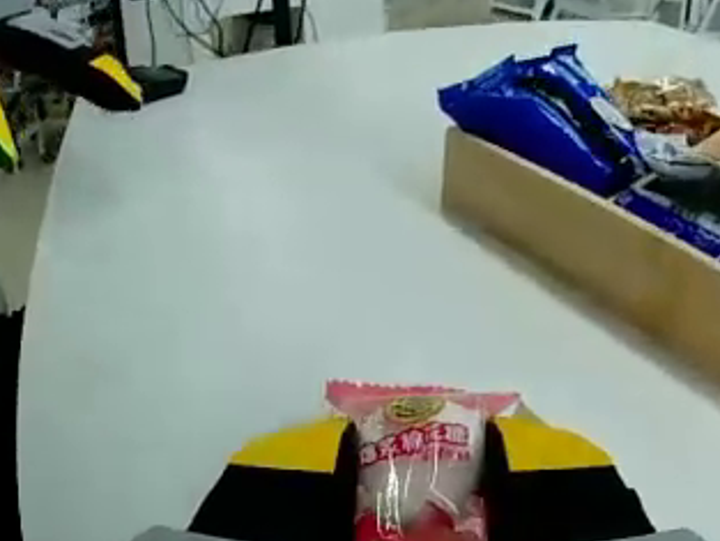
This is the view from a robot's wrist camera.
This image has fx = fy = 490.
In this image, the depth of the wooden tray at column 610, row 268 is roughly 19.0 cm.
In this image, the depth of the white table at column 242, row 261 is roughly 24.1 cm.
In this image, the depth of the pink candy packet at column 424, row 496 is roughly 9.5 cm.
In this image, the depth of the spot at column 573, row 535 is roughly 6.5 cm.
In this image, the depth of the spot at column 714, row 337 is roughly 15.4 cm.
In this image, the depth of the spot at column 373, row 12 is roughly 186.8 cm.
